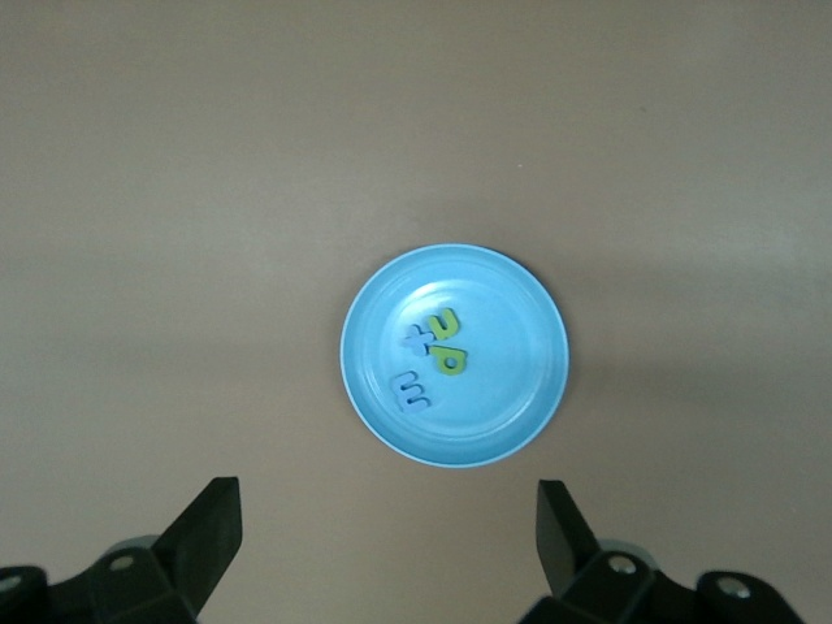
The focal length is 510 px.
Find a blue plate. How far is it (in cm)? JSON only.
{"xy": [455, 350], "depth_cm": 46.0}
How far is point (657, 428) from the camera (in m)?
0.45
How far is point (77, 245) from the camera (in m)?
0.50
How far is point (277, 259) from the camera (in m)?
0.48
